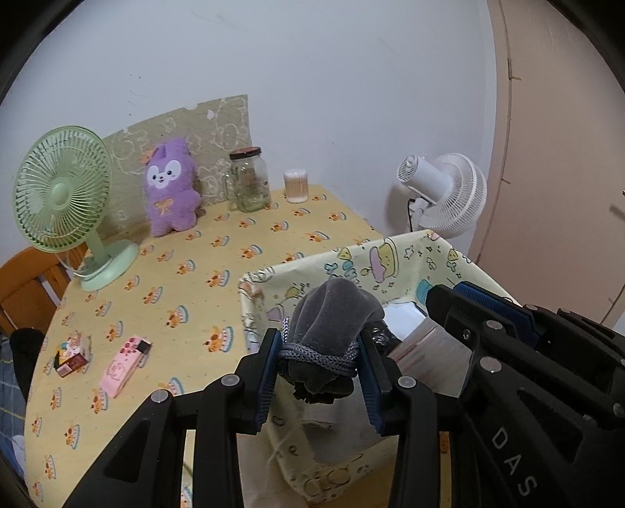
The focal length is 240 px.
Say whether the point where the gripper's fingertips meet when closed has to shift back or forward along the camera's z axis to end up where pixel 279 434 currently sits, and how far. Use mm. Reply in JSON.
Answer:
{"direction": "back", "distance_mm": 36}

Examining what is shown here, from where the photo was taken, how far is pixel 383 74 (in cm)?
52.7

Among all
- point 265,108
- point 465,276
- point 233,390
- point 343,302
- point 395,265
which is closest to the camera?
point 233,390

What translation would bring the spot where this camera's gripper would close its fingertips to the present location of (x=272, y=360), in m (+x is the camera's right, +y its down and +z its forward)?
(-0.018, 0.001, -0.037)

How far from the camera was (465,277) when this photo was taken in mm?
192

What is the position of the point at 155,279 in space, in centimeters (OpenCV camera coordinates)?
(-28.0, 1.0, 35.6)

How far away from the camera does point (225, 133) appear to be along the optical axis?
50.5 centimetres

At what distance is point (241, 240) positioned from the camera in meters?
0.433

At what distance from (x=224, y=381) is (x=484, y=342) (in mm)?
92

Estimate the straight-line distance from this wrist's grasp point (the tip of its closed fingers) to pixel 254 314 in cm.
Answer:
5.4

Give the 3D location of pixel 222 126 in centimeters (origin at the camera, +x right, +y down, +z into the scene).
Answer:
(-23.4, -36.9, 49.0)

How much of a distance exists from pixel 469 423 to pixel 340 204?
526 millimetres

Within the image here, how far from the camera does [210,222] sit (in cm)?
51.1

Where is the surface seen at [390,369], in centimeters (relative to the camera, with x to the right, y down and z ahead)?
(2.9, 3.7, 8.5)

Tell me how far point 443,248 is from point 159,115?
0.653 metres

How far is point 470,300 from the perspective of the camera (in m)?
0.093

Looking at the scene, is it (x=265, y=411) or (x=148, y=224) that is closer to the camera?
(x=265, y=411)

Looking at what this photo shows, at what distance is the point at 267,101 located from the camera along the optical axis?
0.493 metres

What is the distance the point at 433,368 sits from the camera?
0.133m

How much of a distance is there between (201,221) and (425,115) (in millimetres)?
801

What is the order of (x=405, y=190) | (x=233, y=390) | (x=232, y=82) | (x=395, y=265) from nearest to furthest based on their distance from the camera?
1. (x=233, y=390)
2. (x=395, y=265)
3. (x=232, y=82)
4. (x=405, y=190)

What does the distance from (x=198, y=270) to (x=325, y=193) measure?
1.232 feet

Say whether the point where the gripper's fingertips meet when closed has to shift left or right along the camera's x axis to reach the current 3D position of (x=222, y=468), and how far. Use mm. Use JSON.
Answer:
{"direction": "left", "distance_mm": 21}

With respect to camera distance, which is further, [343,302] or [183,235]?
[183,235]

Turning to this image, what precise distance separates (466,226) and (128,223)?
0.967 m

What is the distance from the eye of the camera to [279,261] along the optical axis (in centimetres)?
37.3

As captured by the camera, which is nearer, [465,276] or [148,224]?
[465,276]
